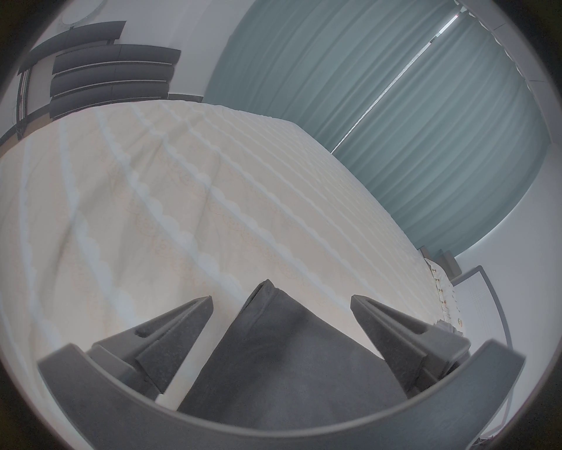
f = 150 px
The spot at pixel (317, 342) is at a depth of 5.3 in.
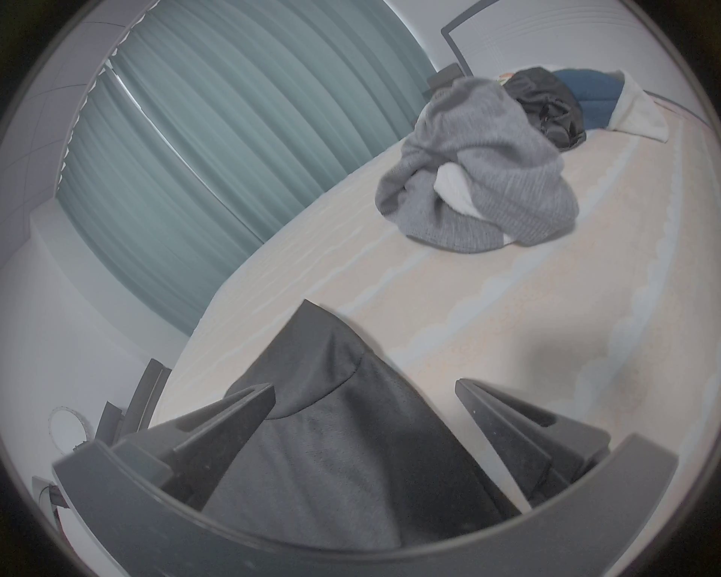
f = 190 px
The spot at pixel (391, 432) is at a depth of 3.3 in.
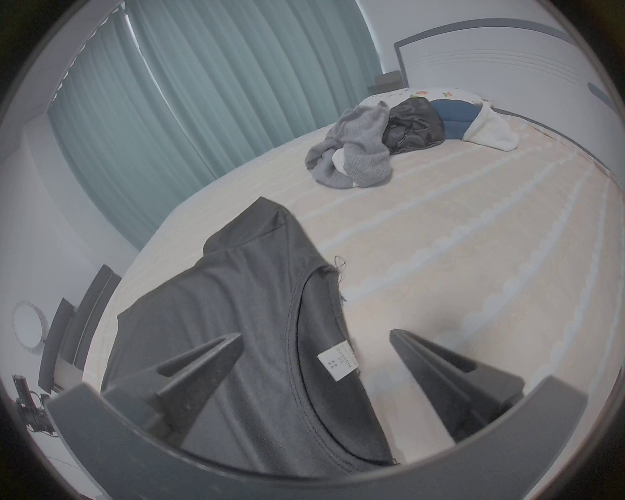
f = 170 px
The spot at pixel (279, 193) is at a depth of 14.8 in.
